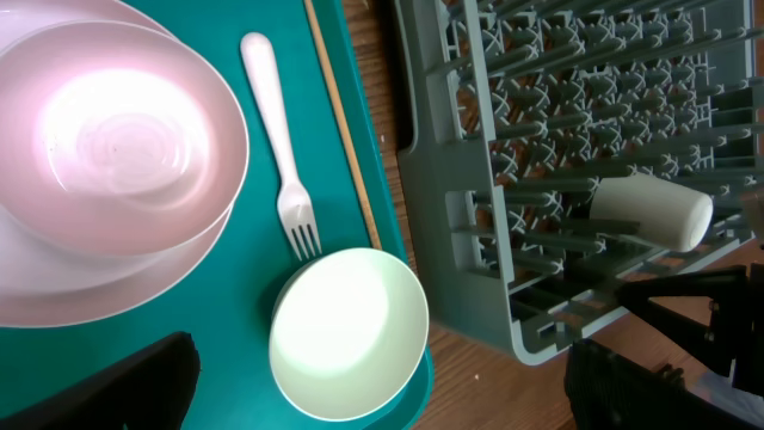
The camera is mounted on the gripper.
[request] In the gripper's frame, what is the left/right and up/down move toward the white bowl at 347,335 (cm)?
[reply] Left by 2.8 cm, down by 15.0 cm.
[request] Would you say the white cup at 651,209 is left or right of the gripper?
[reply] Right.
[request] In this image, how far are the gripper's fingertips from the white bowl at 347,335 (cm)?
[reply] 22.5 cm.
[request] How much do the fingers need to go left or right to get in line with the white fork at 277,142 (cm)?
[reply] Left by 7.4 cm.
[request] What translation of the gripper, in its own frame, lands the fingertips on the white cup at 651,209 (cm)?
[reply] Right by 25.0 cm, down by 8.0 cm, forward by 25.5 cm.
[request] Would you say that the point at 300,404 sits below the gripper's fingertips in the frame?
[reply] Yes.
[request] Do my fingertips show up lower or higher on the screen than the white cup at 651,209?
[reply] Lower.
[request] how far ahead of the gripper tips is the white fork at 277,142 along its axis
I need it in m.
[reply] 0.195 m.
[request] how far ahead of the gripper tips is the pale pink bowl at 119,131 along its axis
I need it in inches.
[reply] 6.4 in.
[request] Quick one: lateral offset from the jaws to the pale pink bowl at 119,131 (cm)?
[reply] Left by 16.1 cm.
